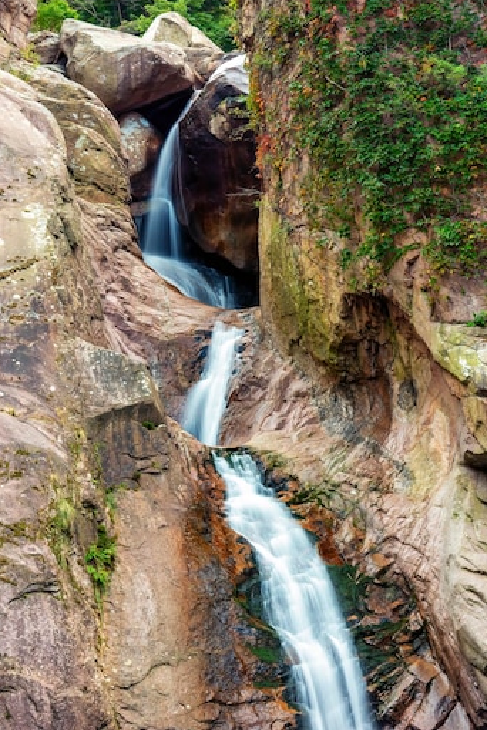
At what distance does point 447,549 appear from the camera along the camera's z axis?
39.6 ft

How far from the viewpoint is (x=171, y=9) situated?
35630mm

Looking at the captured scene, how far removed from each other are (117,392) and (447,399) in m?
4.52

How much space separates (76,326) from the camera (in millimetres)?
13343

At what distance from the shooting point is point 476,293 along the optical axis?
13.0 m

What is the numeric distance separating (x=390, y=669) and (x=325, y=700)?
1.02 metres

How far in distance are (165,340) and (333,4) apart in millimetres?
7001

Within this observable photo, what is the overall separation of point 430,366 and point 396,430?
1321 millimetres

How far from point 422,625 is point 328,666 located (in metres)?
1.47

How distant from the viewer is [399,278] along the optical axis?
13794mm

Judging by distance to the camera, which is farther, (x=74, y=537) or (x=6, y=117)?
(x=6, y=117)

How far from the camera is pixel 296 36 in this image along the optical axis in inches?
644

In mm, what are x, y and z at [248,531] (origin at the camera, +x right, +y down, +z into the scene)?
(71, 2361, 13331)

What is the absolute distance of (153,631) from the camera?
11162 mm

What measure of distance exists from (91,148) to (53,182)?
6350mm

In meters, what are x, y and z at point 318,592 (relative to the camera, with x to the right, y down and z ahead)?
(1.00, 3.05, 12.58)

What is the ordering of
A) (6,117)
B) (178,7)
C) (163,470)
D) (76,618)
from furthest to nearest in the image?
1. (178,7)
2. (6,117)
3. (163,470)
4. (76,618)

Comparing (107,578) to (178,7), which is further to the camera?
(178,7)

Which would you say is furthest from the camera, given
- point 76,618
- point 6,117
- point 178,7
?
point 178,7

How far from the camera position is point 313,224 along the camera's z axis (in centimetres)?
1556

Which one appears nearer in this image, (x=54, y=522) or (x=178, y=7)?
(x=54, y=522)

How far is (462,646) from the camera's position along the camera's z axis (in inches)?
450

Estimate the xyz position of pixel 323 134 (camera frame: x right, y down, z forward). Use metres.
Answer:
(1.27, -3.64, 15.00)
